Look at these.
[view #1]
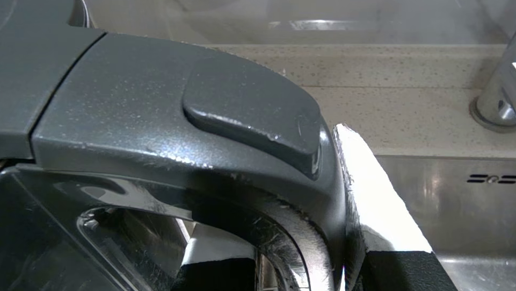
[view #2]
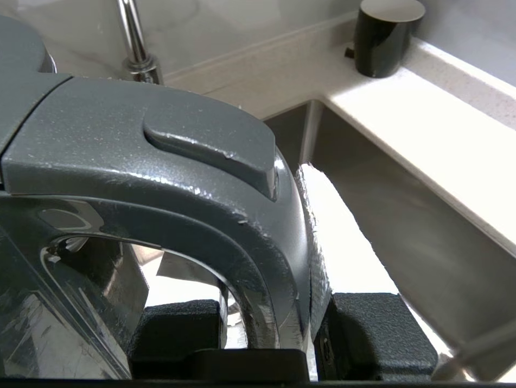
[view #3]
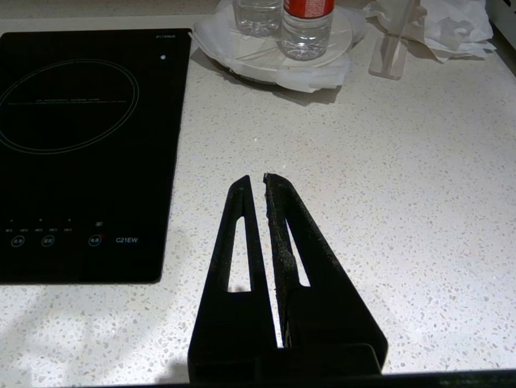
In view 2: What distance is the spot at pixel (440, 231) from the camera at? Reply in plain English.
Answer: From the lens, the spot at pixel (440, 231) is about 45.6 centimeters away.
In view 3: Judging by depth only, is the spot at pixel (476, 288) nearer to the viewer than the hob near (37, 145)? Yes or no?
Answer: Yes
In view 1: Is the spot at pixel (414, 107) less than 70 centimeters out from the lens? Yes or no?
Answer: Yes
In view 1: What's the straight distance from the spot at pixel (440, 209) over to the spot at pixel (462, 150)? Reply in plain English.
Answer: distance from the spot at pixel (440, 209) to the spot at pixel (462, 150) is roughly 7.3 centimeters
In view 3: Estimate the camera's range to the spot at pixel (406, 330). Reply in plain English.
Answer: Relative to the camera, the spot at pixel (406, 330) sits at a depth of 29.8 centimeters.
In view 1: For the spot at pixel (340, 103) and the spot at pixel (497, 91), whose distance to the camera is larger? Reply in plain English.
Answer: Between the spot at pixel (340, 103) and the spot at pixel (497, 91), the object deeper in the scene is the spot at pixel (340, 103).
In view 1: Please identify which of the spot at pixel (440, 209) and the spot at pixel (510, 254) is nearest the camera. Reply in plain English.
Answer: Of the spot at pixel (440, 209) and the spot at pixel (510, 254), nearest the camera position is the spot at pixel (440, 209).
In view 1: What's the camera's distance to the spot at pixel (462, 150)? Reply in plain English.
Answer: From where the picture was taken, the spot at pixel (462, 150) is about 32.2 centimeters away.
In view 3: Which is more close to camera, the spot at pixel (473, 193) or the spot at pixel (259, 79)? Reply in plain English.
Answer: The nearer to the camera, of the spot at pixel (473, 193) and the spot at pixel (259, 79), is the spot at pixel (473, 193).
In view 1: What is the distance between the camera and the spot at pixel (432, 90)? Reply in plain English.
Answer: The depth of the spot at pixel (432, 90) is 35.1 centimeters.
